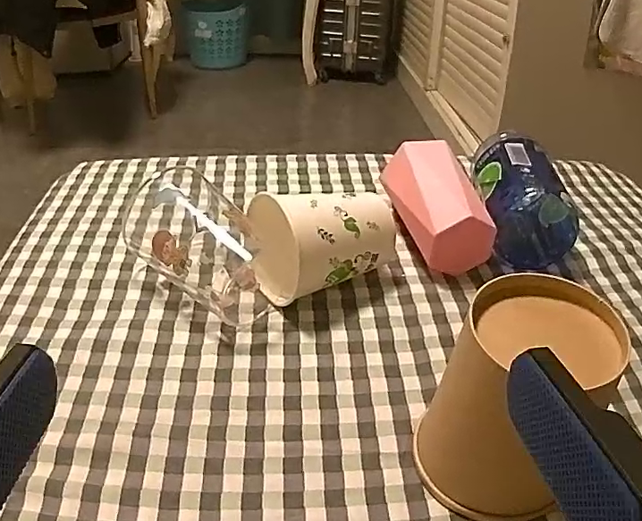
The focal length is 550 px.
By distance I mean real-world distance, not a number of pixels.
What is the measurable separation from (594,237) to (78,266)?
0.409 meters

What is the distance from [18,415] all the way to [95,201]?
387 mm

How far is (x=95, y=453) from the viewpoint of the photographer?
247mm

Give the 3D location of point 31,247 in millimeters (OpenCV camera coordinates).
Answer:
(-220, -5, 381)

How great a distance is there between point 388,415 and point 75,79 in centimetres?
239.4

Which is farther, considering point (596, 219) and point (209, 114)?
point (209, 114)

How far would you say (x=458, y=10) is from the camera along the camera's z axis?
64.44 inches

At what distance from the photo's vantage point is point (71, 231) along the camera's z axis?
1.313 ft

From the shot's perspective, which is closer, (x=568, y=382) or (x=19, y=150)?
(x=568, y=382)

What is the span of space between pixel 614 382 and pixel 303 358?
0.574 ft

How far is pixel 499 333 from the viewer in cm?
22.2

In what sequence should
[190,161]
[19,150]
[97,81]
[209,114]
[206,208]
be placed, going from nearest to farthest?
[206,208], [190,161], [19,150], [209,114], [97,81]

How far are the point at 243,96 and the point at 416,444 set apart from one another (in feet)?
6.663

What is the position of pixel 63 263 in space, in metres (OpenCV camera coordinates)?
(-0.185, 0.005, 0.368)

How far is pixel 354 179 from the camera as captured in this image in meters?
0.493

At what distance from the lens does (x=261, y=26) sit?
246.8cm

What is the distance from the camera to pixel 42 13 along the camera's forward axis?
131.6cm

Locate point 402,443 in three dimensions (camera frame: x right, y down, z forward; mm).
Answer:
(42, 94, 268)

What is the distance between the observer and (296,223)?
318mm

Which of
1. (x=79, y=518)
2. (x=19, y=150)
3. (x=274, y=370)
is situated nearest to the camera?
(x=79, y=518)

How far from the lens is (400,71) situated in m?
2.347

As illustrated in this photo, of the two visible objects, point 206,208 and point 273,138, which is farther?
point 273,138

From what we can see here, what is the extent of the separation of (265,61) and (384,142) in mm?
1003
